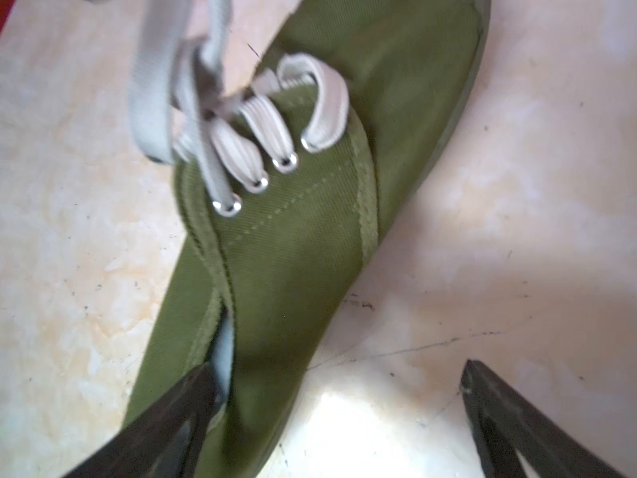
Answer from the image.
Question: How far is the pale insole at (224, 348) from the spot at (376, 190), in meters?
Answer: 0.077

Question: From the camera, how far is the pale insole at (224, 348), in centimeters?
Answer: 9.8

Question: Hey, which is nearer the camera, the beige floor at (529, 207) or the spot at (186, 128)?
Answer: spot at (186, 128)

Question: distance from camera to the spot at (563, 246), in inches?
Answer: 4.1

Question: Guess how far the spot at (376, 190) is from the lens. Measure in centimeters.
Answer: 10.0

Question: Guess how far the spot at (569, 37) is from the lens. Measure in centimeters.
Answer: 11.3

